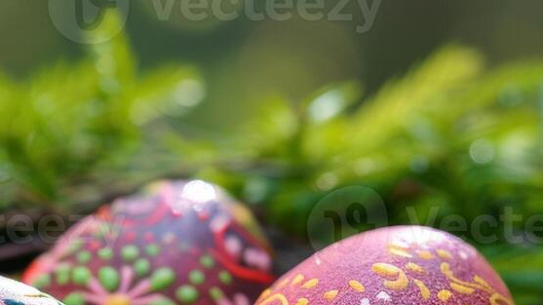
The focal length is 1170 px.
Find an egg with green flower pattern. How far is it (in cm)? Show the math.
Position in the image: (162, 281)
Endpoints: (36, 261), (259, 292)
Size in pixels = sqrt((259 - 36)^2 + (292 - 261)^2) = 225 px
Actual size ≈ 4.2 cm
Depth = focal length * actual size / size in pixels = 1170 * 4.2 / 225 = 21.8 cm
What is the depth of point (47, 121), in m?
0.267
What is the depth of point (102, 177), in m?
0.264
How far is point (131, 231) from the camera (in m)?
0.222
